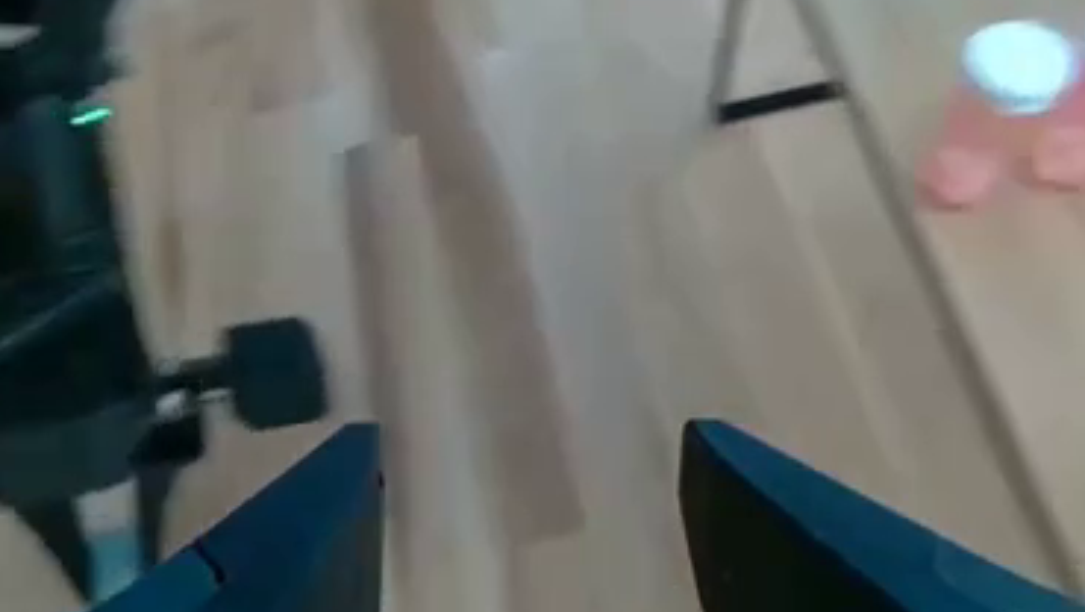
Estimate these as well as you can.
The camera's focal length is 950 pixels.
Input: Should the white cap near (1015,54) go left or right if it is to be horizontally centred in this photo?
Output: left
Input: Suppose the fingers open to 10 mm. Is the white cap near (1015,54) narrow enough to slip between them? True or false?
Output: False
